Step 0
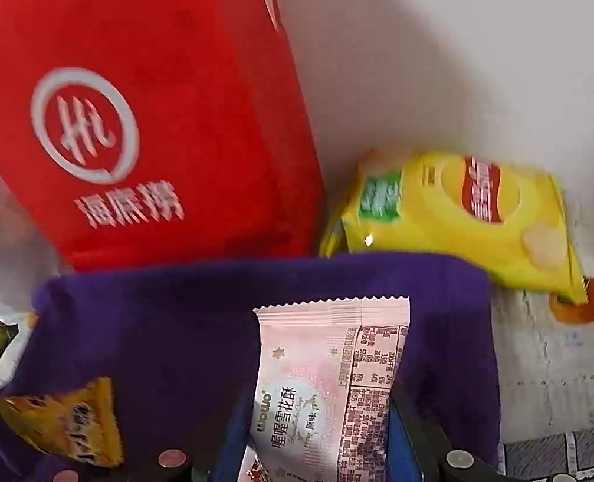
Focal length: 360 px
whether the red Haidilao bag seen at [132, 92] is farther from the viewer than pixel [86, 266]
nope

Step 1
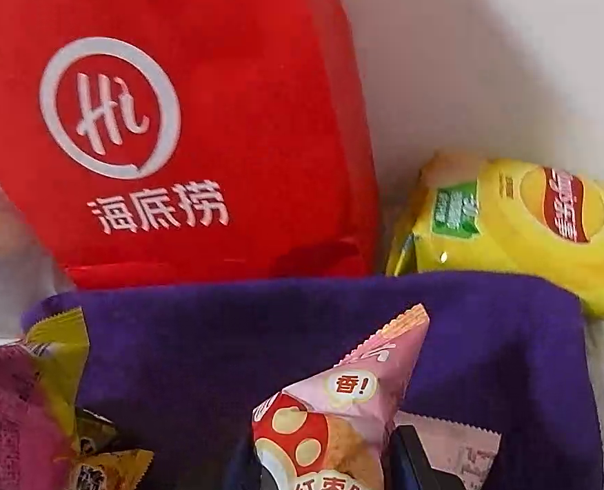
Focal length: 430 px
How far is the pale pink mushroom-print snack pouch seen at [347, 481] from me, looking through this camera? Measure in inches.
roughly 3.1 in

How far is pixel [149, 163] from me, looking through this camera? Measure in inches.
roughly 8.3 in

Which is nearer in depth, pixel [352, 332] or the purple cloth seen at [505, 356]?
the purple cloth seen at [505, 356]

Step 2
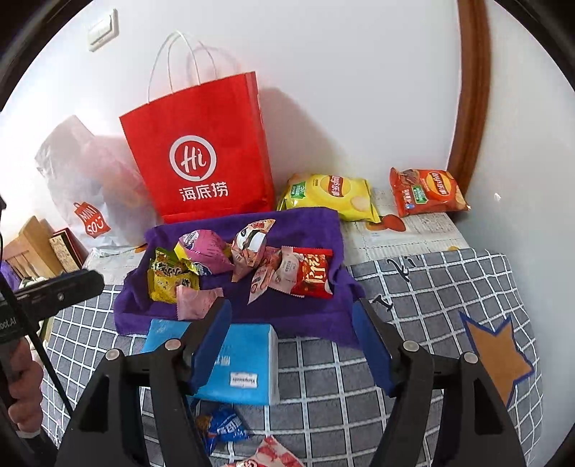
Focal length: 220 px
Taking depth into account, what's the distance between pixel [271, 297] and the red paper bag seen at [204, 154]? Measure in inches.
roughly 9.5 in

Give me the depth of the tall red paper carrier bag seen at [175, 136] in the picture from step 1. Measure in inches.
roughly 7.8 in

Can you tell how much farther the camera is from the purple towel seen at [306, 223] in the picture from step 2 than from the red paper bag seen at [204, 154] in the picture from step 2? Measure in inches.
roughly 2.7 in

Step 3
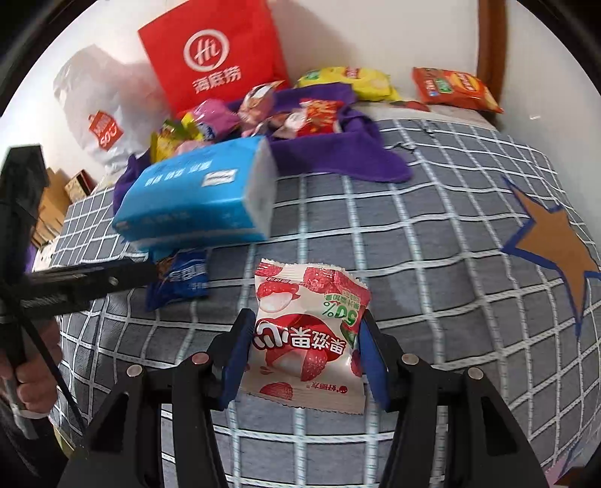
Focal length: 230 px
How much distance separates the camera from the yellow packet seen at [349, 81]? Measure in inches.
roughly 12.4 in

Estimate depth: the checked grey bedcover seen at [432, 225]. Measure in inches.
roughly 6.5 in

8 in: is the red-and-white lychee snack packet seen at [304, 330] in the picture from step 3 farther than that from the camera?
nope

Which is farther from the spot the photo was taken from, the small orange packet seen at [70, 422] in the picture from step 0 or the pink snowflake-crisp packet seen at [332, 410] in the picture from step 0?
the small orange packet

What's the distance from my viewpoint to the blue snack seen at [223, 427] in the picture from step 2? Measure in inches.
roughly 6.6 in

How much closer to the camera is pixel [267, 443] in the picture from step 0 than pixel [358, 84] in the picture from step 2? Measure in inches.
9.4 in

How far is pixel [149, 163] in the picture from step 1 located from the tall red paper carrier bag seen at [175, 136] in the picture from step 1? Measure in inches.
roughly 1.0 in

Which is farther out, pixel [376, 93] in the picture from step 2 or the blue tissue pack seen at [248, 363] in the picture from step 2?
pixel [376, 93] in the picture from step 2

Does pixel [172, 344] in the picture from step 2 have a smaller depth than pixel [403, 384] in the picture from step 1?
yep

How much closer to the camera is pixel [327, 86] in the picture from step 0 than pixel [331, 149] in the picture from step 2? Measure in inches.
6.3 in

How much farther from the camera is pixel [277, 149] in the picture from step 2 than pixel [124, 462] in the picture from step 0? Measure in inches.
9.8 in

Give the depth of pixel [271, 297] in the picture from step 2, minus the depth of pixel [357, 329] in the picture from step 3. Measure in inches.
7.6 in

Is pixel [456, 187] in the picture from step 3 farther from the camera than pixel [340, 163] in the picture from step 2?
nope

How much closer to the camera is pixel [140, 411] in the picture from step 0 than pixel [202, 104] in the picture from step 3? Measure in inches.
1.9 in

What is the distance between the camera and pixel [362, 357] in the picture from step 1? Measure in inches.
roughly 4.6 in

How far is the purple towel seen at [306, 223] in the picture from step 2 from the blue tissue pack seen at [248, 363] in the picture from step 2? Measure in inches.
roughly 9.9 in

